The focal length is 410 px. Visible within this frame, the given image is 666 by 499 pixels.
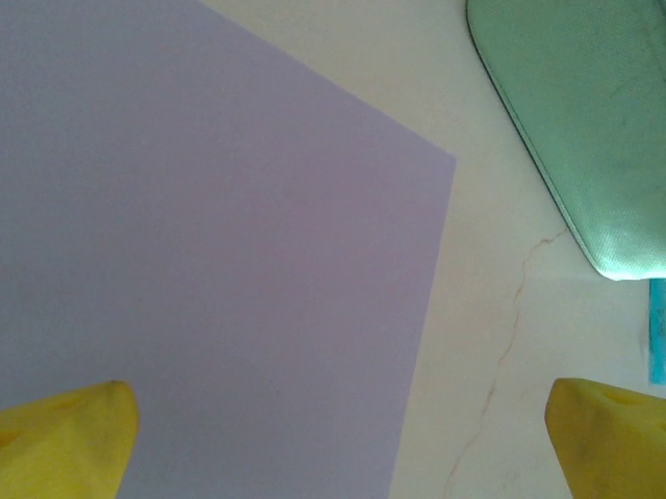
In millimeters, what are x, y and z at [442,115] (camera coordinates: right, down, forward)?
(55, -68, 207)

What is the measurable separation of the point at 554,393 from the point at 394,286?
98 millimetres

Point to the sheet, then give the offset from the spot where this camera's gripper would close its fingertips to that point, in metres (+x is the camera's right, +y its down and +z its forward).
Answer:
(208, 260), offset (-0.045, -0.031, 0.050)

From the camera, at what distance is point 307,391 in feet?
0.524

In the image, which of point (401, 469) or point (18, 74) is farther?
point (401, 469)

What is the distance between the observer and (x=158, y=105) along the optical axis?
0.450ft

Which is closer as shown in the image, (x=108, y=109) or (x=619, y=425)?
(x=619, y=425)

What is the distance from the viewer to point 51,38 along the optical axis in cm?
12.2

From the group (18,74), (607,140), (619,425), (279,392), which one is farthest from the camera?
(607,140)

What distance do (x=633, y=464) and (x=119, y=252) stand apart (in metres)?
0.137

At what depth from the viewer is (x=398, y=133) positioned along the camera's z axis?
19.1cm

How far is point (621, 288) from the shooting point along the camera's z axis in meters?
0.292

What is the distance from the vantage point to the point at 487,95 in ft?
0.740

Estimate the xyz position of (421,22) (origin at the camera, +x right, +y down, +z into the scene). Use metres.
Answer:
(0.044, -0.114, 0.203)

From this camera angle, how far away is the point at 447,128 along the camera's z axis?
208 mm

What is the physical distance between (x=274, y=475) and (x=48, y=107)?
14.5 cm

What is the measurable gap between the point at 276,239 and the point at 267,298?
2.3cm

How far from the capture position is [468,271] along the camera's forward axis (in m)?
0.210
